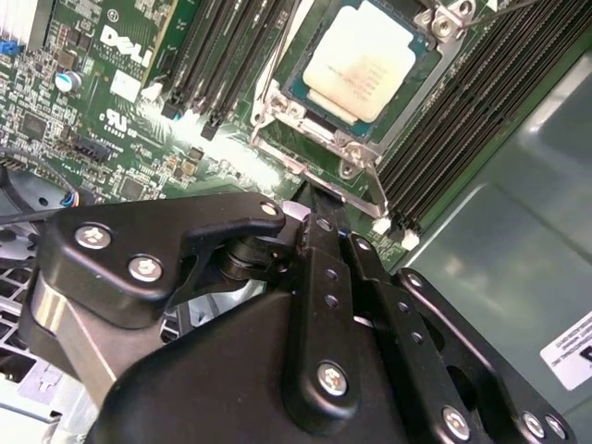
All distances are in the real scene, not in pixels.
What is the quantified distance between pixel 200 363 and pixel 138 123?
6.61 inches

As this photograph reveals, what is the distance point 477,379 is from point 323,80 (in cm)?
14.1

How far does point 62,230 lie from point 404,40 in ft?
0.538

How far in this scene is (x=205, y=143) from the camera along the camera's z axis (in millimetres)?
202

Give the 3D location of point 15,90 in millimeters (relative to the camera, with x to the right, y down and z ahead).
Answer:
(-146, -67, 189)

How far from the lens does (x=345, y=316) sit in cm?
8.4

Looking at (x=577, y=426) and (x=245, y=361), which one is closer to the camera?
(x=245, y=361)

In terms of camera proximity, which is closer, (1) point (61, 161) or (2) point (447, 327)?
(2) point (447, 327)

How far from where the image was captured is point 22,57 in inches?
7.14

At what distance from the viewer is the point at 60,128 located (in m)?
0.198

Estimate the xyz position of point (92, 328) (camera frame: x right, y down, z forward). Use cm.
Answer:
(-3.7, 2.0, 6.7)

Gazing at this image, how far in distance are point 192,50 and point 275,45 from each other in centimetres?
4.0

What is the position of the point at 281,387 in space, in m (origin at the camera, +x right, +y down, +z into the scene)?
(-0.002, 0.031, 0.067)

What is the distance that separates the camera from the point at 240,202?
0.371 ft

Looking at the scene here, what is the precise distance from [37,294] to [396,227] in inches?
6.83

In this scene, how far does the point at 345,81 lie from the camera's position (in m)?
0.178

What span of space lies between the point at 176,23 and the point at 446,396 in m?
0.163

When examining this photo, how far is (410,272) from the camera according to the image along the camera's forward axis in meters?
0.128

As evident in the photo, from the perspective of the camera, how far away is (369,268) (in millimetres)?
118

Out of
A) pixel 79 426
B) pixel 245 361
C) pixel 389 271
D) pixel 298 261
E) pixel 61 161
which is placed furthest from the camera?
pixel 389 271

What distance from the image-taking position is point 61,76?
0.177m

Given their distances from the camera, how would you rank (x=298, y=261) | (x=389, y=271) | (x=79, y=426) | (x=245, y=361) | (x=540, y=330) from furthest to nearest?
(x=389, y=271) → (x=79, y=426) → (x=540, y=330) → (x=298, y=261) → (x=245, y=361)
